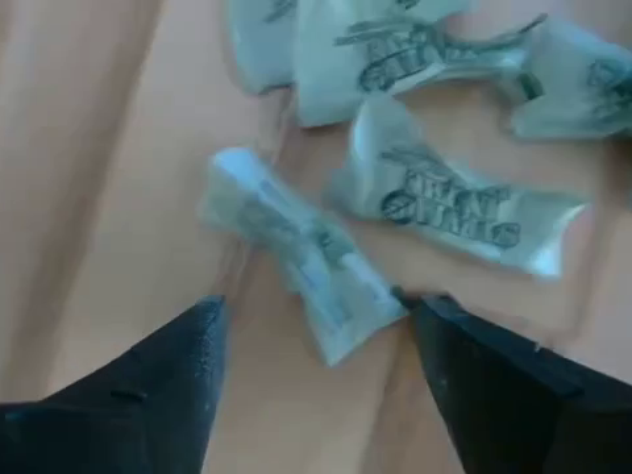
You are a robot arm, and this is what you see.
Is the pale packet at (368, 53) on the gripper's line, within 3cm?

nope

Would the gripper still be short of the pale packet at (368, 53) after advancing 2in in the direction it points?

nope

